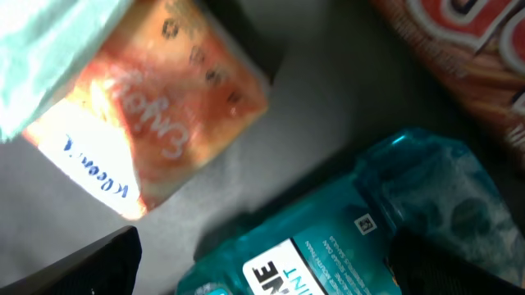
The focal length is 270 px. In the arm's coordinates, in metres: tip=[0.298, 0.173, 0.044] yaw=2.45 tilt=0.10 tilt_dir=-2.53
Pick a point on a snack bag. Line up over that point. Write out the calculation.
Snack bag: pixel (463, 34)
Going straight down, the gripper lands at: (261, 200)
Gap right in the picture: about 0.060 m
Gap up in the picture: about 0.069 m
Picture right, in the arm's axes = (cos(yaw), sin(yaw)) = (cos(2.45), sin(2.45)) = (-0.770, 0.638)
Picture up, in the arm's axes = (-sin(yaw), cos(yaw)) = (-0.638, -0.770)
Move = gap right * picture right + gap up * picture up = 0.060 * (-0.770, 0.638) + 0.069 * (-0.638, -0.770) = (-0.090, -0.015) m
New position = tip + move = (0.298, 0.173) + (-0.090, -0.015) = (0.208, 0.158) m
Length of the move = sqrt((-0.090)^2 + (-0.015)^2) = 0.091 m
Lined up already (within 0.02 m)? 0.091 >= 0.02, so no
